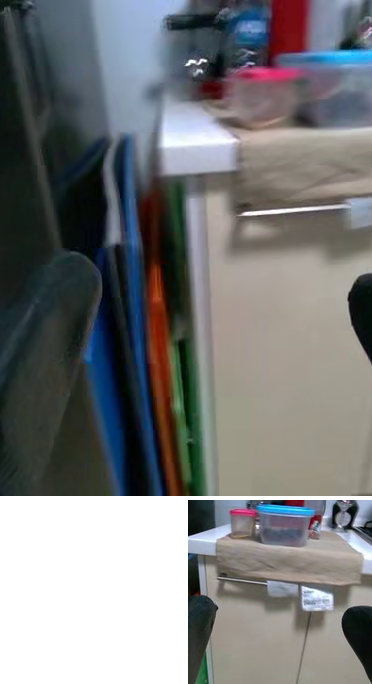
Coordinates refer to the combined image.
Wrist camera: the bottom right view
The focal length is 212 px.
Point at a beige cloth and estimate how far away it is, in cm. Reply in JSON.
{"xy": [288, 556], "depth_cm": 48.5}
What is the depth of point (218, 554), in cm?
51.3
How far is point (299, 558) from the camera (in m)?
0.482
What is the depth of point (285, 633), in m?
0.596
